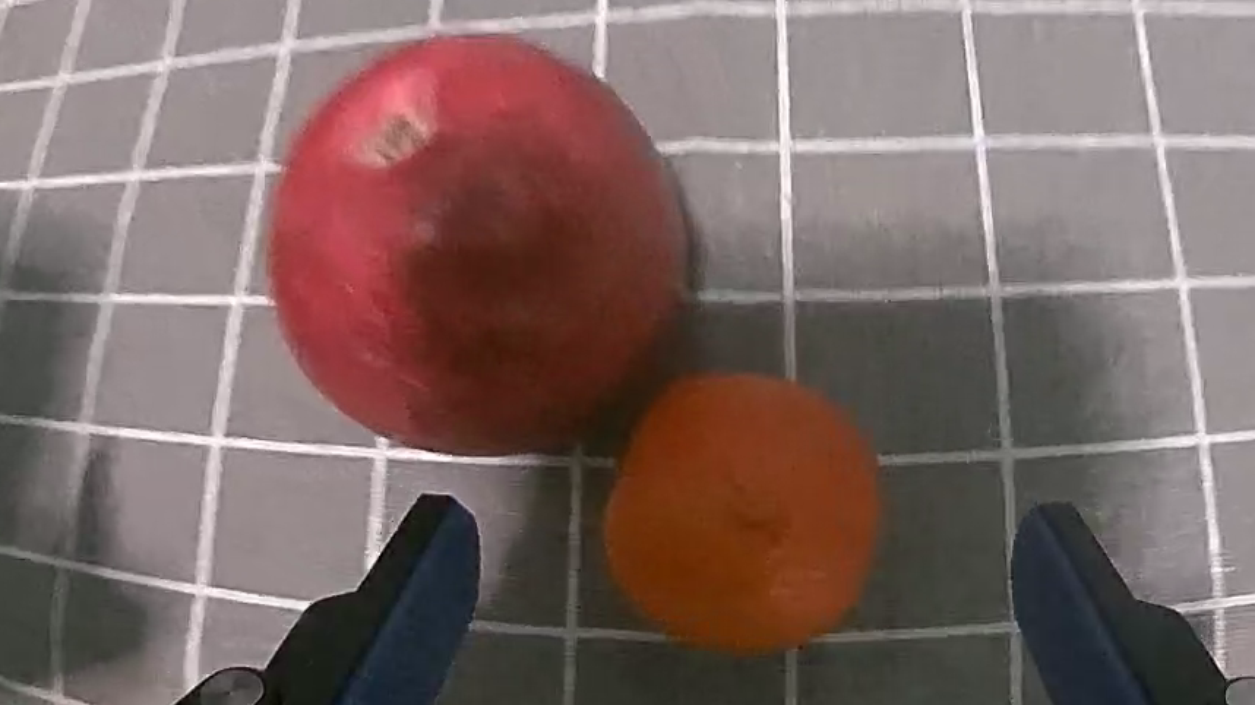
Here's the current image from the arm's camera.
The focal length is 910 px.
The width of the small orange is 39mm.
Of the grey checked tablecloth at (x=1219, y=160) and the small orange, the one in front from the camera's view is the small orange.
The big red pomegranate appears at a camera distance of 117mm.
